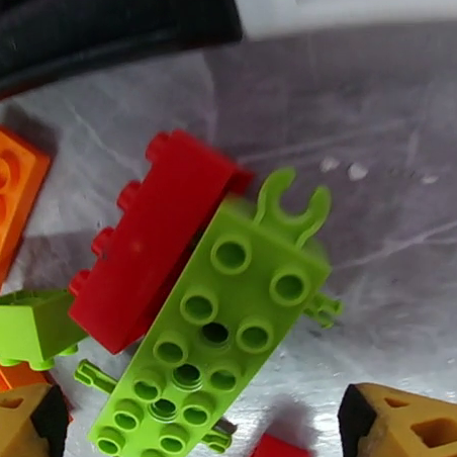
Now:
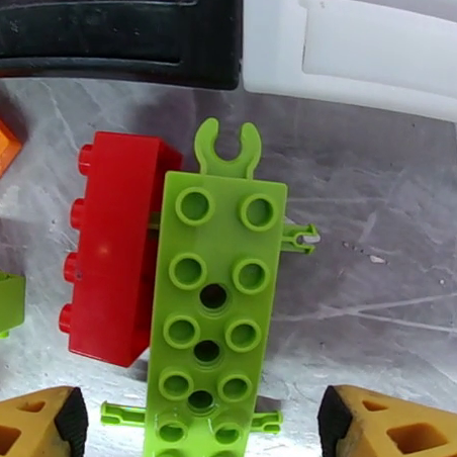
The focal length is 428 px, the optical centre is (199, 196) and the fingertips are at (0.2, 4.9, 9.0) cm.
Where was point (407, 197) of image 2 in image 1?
[443, 109]
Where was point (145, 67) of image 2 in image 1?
[146, 42]
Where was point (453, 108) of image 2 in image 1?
out of view
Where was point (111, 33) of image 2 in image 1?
[105, 20]
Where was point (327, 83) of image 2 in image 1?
[326, 10]
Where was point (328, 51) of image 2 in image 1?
out of view
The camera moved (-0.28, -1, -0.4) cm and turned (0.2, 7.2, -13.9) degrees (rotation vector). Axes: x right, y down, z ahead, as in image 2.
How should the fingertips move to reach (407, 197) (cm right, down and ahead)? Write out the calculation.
Match in image 1: (443, 109)
Lens distortion: too large to triangulate
Depth by eye ~ 12.8 cm
Right of the camera ~ 6.9 cm
Down from the camera ~ 0.0 cm
From the fingertips = (right, down, depth) - fingertips = (6.9, 0.0, 12.8) - (0.2, 4.9, 9.0) = (6.7, -4.9, 3.8) cm
Between the fingers? no
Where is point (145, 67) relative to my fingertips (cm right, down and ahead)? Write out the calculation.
Match in image 1: (146, 42)
Lens distortion: too large to triangulate
Depth by eye ~ 11.2 cm
Right of the camera ~ -1.5 cm
Down from the camera ~ -3.5 cm
From the fingertips = (right, down, depth) - fingertips = (-1.5, -3.5, 11.2) - (0.2, 4.9, 9.0) = (-1.7, -8.4, 2.2) cm
Between the fingers? no
